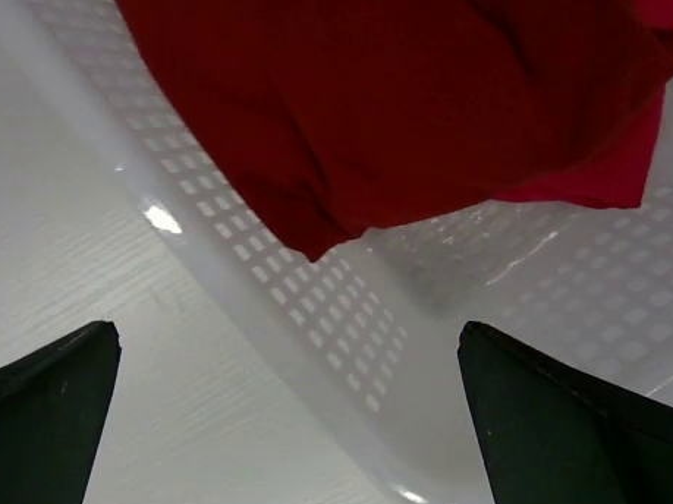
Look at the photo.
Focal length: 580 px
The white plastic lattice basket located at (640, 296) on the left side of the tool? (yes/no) No.
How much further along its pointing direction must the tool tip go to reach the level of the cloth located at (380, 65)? 100 millimeters.
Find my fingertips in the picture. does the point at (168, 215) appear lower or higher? Higher.
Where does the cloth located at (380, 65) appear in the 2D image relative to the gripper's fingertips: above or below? Above.
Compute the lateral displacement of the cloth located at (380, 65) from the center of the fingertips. 33 millimeters right.
